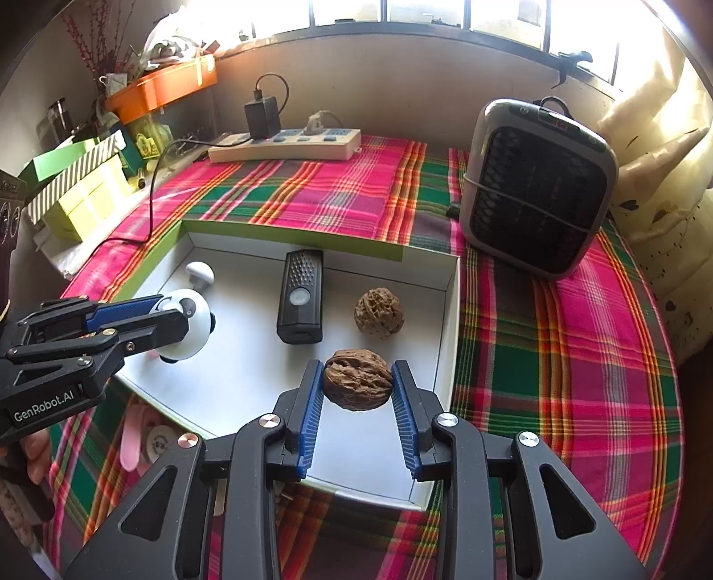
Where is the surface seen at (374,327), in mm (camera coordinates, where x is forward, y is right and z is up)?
(154, 11, -16)

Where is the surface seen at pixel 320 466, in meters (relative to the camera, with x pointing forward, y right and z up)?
(0.124, -0.018, -0.087)

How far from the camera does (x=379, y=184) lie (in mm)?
294

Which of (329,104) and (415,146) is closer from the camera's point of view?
(415,146)

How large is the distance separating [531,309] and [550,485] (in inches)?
6.49

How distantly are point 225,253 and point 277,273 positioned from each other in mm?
63

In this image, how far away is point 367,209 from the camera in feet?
0.861

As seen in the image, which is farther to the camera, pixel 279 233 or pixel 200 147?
pixel 200 147

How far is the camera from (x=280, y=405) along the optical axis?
90mm

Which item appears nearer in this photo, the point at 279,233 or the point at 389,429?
the point at 389,429

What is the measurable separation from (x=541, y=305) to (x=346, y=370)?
6.79 inches

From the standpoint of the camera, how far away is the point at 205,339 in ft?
0.468

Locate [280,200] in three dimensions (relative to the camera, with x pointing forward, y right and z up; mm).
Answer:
(277, -81, 107)

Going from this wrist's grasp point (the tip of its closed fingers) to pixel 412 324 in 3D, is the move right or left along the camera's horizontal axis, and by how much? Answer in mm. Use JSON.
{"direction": "right", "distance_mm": 37}

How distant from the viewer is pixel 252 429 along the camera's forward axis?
0.072 m

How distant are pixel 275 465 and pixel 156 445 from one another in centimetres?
10.8

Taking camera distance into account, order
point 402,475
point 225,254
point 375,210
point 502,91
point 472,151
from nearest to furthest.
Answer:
point 402,475 → point 472,151 → point 225,254 → point 375,210 → point 502,91

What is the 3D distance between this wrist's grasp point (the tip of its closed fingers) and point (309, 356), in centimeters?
4.5

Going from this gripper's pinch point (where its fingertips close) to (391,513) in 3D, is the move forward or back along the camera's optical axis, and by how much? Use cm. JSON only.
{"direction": "back", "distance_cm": 2.2}

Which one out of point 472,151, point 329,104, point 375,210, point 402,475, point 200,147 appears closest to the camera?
point 402,475

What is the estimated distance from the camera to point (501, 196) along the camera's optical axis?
16.9 cm

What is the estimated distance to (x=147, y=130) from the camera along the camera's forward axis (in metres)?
0.367

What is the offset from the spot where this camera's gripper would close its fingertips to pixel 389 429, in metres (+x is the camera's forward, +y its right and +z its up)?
(0.006, 0.018, -0.034)

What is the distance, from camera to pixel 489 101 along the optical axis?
324mm

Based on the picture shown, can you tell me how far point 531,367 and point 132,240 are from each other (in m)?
0.430

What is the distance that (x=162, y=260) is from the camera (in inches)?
7.80

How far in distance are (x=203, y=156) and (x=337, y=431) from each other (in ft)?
1.741
